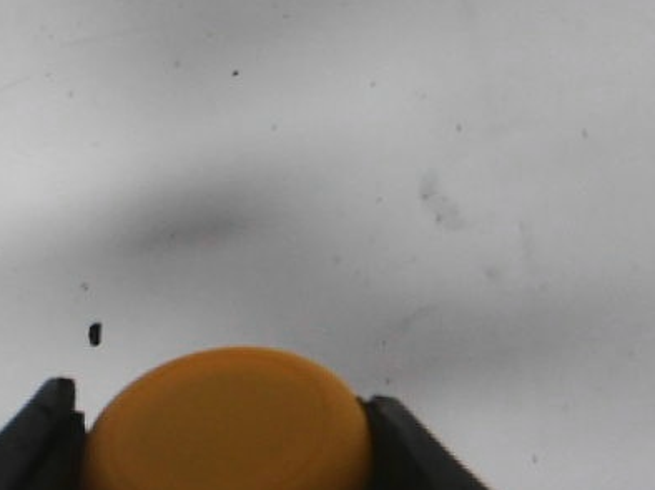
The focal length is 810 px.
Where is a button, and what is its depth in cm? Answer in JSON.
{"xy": [226, 459], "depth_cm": 10.1}
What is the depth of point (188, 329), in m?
0.20
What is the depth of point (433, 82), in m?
0.19
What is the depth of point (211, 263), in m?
0.20
